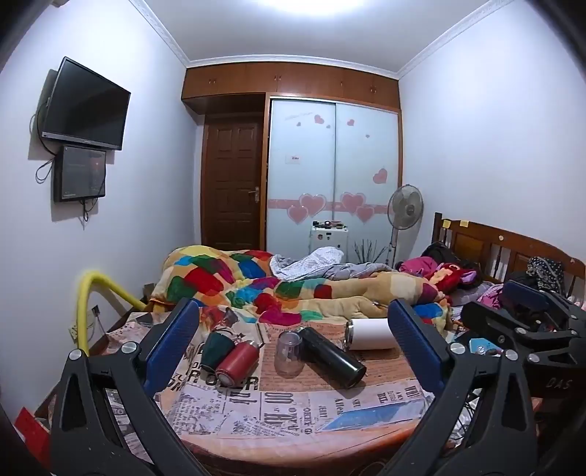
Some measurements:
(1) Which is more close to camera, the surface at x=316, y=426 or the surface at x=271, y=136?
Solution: The surface at x=316, y=426, by the look of it.
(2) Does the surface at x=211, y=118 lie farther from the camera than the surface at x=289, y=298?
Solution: Yep
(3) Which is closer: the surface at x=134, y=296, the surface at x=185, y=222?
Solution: Should be the surface at x=134, y=296.
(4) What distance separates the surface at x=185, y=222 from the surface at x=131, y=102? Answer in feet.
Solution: Around 5.6 ft.
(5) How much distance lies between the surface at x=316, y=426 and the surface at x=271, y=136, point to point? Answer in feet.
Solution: About 7.9 ft.
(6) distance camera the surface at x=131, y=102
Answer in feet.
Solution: Roughly 3.8 ft from the viewpoint.
